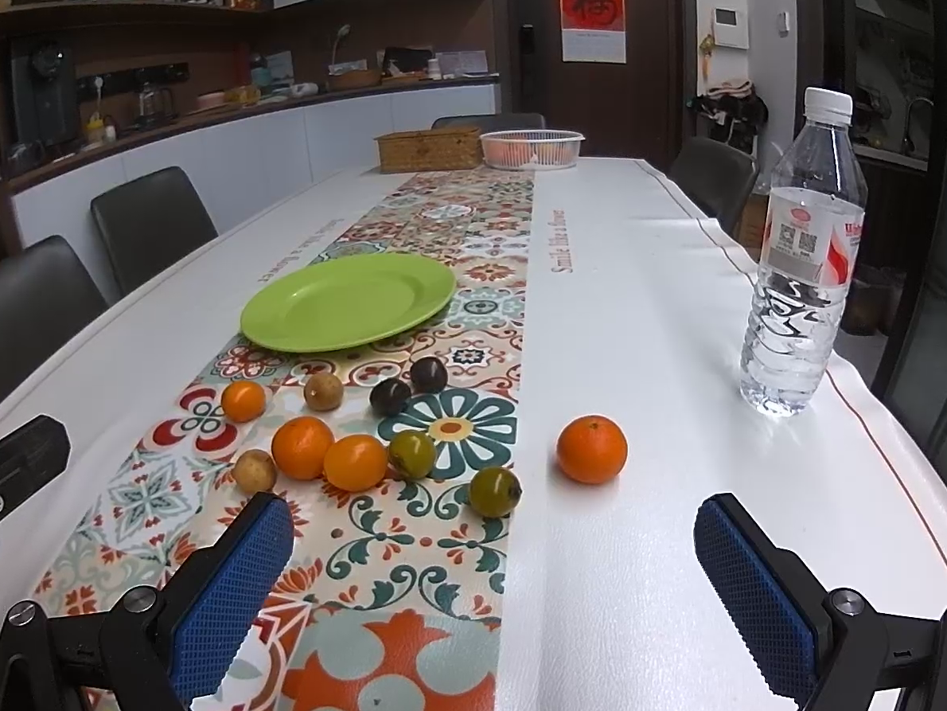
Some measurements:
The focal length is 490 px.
Input: Sweeping the orange fruit at (590, 446) farther from the smaller orange at (356, 463): fingers go on which side of the orange fruit at (590, 446), left or right, in the camera view?
Output: left
Input: Suppose the smaller orange at (356, 463) gets packed so it sits right over the orange fruit at (590, 446). In the photo, does the smaller orange at (356, 463) move right or left?
Output: right
